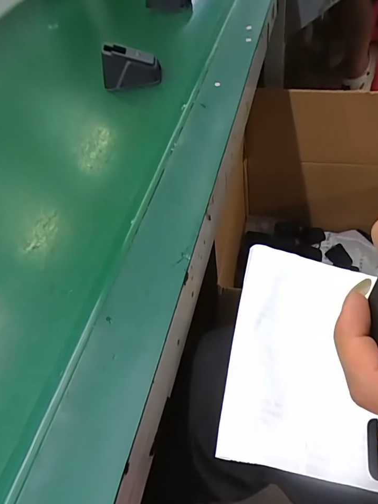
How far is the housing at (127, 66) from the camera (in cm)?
41.9
